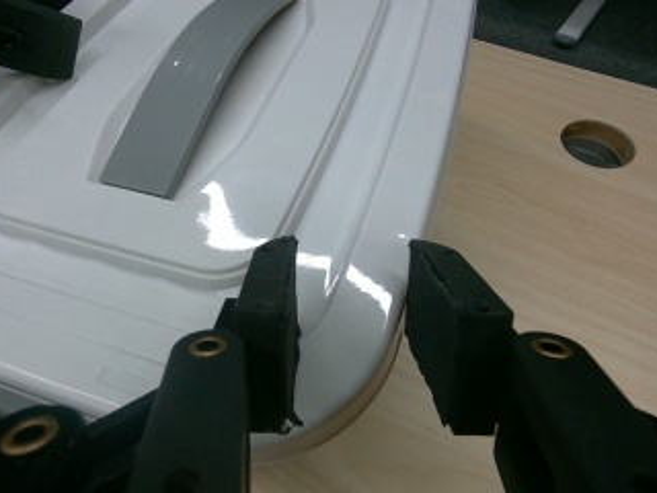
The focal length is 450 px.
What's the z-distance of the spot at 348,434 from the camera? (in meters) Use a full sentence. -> By my estimate, the spot at 348,434 is 0.219 m from the camera.
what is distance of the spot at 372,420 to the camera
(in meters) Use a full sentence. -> The spot at 372,420 sits 0.222 m from the camera.
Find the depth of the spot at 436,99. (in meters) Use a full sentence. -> The depth at the spot at 436,99 is 0.146 m.
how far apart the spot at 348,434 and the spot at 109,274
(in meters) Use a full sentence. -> Taking depth into account, the spot at 348,434 and the spot at 109,274 are 0.149 m apart.
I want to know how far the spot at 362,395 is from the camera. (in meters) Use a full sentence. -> The distance from the camera to the spot at 362,395 is 0.091 m.
